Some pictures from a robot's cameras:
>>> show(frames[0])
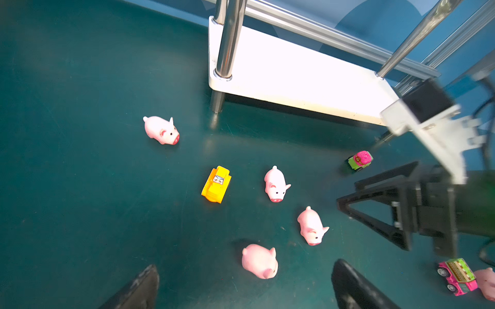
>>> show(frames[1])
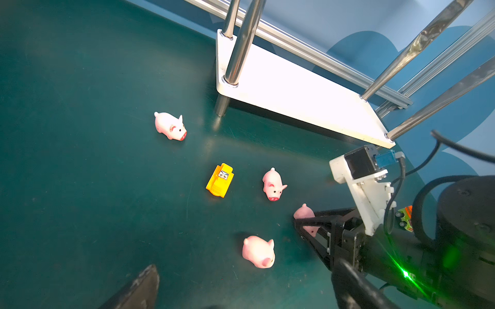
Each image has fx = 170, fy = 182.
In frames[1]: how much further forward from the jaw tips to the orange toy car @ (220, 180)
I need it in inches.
Roughly 5.8 in ahead of the tips.
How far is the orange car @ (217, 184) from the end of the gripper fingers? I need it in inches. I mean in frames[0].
5.5 in from the fingertips.
